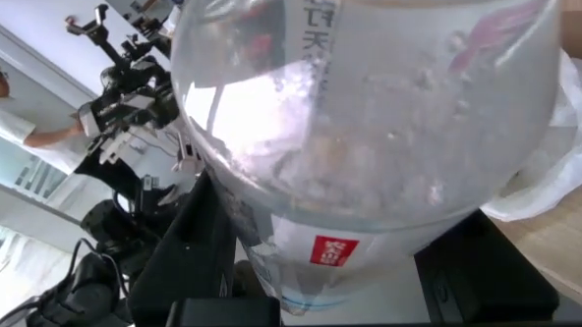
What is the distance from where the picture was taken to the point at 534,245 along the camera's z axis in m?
0.456

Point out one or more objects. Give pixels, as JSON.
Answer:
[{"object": "bottle", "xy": [369, 100]}]

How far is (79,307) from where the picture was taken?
0.541 meters

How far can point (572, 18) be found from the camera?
2.069ft

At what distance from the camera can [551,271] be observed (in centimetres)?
42.8

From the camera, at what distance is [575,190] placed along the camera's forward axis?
45.7 cm

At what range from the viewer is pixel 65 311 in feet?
1.767

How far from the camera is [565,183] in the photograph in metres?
0.442
